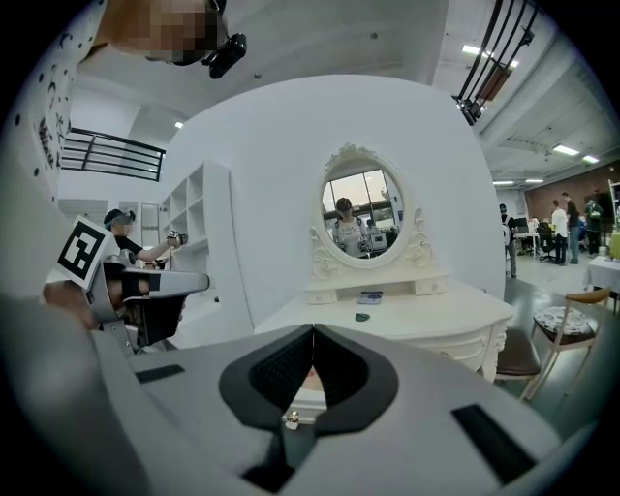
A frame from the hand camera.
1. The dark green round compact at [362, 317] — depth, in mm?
510
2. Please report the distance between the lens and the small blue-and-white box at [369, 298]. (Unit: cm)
66.7
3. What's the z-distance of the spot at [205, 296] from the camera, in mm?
1229
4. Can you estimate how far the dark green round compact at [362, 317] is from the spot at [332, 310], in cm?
16.6
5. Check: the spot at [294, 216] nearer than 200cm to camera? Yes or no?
Yes
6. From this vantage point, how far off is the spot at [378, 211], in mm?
758
